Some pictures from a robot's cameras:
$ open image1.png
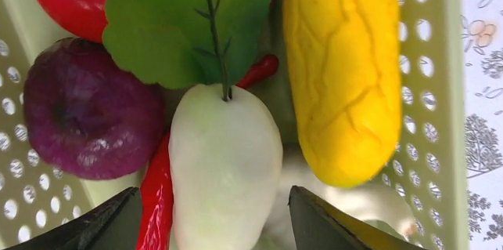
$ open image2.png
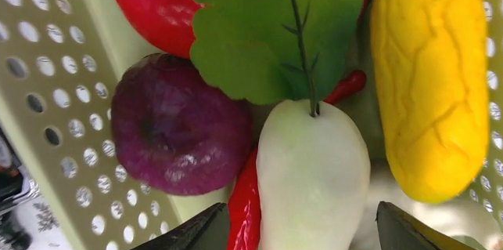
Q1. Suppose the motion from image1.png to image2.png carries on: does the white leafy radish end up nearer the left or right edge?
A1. right

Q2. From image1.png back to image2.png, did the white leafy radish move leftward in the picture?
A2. no

